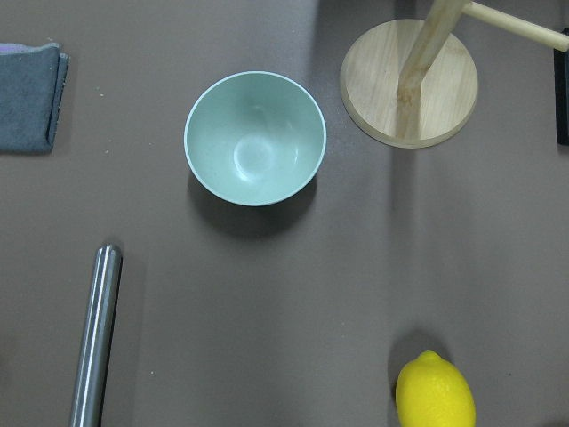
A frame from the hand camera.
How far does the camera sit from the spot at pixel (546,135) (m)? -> 0.442 m
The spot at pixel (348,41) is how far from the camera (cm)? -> 46.9 cm
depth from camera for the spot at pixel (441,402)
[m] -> 0.332 m
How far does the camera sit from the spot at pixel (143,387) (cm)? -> 39.4 cm
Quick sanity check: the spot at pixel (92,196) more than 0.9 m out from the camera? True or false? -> false
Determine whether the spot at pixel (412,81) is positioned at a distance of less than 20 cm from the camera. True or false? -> false
